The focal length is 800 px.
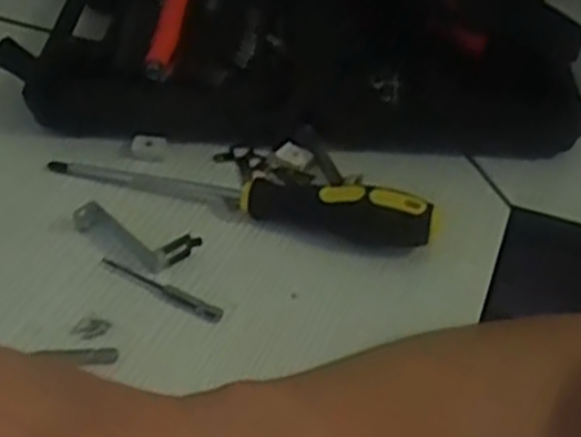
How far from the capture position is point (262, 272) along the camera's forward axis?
1.355 feet

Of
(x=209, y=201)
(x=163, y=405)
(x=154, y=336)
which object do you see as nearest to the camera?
(x=163, y=405)

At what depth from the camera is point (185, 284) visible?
404mm

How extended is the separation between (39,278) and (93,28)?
214 mm

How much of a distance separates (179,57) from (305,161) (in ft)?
0.388

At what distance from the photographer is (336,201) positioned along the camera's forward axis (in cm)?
42.3

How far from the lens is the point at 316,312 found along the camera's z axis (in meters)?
0.405

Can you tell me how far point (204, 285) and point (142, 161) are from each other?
0.107 m

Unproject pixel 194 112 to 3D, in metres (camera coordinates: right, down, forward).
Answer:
(-0.059, -0.066, 0.497)

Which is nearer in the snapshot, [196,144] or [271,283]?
[271,283]

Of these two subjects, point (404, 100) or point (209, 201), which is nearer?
point (209, 201)

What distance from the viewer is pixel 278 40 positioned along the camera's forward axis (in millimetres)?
556

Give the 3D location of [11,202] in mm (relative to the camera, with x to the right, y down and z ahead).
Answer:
(-158, -9, 456)

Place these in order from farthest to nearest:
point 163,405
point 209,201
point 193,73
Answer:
1. point 193,73
2. point 209,201
3. point 163,405

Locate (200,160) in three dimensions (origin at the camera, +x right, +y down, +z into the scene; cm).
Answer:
(-5.4, -3.5, 48.1)

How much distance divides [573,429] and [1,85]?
0.403 m

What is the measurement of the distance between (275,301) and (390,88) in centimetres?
18.9

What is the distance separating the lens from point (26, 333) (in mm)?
396

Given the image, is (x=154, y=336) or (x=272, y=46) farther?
(x=272, y=46)

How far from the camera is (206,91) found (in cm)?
50.3

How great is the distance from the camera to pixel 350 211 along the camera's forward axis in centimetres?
42.1

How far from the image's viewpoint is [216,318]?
396 mm

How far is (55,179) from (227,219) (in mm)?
103
